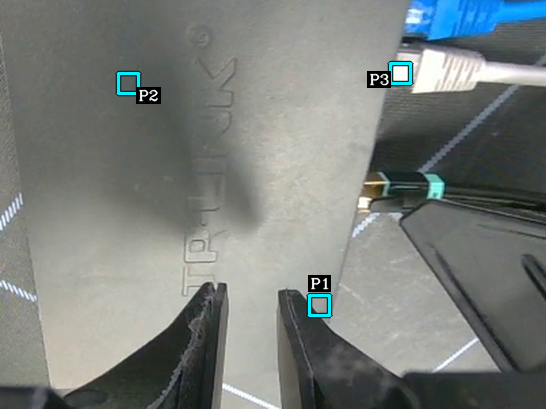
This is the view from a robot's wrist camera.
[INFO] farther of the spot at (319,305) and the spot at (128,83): spot at (319,305)
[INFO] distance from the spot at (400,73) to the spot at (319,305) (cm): 8.1
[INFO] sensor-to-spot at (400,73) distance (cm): 16.1
